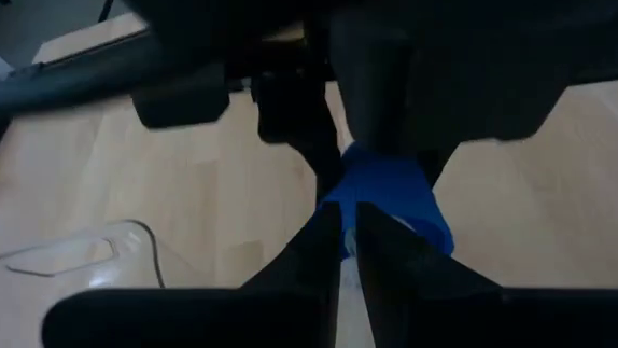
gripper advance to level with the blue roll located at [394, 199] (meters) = 0.024
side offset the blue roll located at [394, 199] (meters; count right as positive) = +0.020
